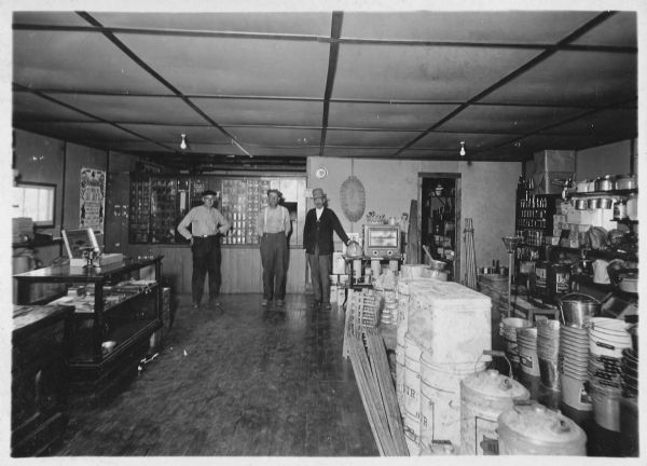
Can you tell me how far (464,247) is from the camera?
7445mm

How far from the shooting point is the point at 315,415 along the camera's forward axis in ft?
9.24

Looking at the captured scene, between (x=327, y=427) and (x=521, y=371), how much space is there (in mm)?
1366

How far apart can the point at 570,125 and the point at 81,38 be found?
5129 mm

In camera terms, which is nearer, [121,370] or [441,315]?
[441,315]

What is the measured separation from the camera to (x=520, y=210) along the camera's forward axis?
729cm

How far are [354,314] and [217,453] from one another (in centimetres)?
190

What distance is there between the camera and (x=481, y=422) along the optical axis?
177 centimetres

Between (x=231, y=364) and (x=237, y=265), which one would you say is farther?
(x=237, y=265)

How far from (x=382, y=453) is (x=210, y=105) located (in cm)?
355

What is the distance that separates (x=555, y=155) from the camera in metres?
6.14

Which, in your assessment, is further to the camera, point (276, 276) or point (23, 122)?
point (276, 276)

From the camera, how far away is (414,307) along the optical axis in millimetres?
2336

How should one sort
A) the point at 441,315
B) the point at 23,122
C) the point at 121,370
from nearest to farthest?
the point at 441,315 < the point at 121,370 < the point at 23,122

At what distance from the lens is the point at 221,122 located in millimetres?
4676

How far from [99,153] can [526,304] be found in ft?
24.8

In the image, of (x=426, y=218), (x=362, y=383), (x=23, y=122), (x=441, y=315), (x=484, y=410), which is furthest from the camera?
(x=426, y=218)

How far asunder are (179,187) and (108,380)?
4.57 meters

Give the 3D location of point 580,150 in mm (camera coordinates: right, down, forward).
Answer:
(4230, -1357, 6078)

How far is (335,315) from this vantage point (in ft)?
18.8

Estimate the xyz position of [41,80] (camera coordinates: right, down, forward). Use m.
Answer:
(-2.51, -1.36, 3.29)

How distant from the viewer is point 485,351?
204 cm

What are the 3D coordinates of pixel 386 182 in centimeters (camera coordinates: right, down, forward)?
(127, -101, 745)
